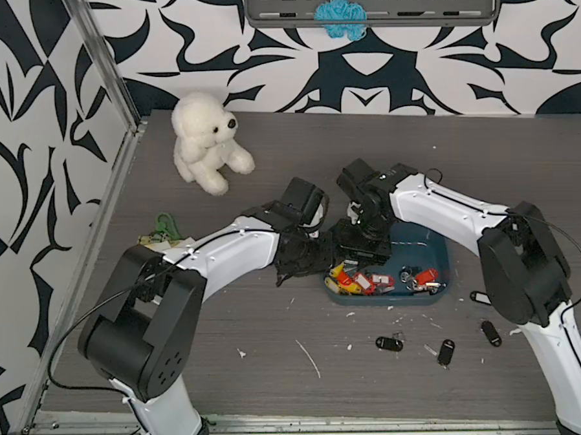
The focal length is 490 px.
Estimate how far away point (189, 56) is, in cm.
112.9
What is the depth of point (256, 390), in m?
0.83
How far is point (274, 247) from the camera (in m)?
0.66
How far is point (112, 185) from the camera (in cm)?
115.9
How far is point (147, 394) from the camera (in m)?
0.46
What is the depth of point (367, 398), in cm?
82.3
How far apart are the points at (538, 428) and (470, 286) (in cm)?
25.7
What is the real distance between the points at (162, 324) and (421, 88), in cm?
88.8
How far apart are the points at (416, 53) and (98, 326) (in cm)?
87.4
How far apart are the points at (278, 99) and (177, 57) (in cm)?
25.4
